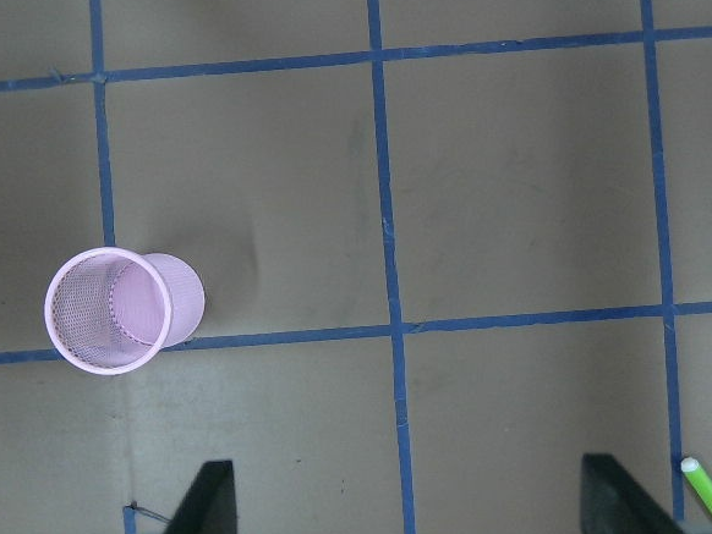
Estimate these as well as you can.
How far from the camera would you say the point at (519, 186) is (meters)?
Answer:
0.495 meters.
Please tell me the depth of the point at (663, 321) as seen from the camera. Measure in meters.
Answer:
0.494 meters.
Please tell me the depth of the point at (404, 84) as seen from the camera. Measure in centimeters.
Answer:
49.6 centimeters.
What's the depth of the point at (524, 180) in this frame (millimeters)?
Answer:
495 millimeters.
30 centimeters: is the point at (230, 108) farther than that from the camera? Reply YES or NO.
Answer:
YES.
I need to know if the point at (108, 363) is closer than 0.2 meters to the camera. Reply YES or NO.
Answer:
NO.
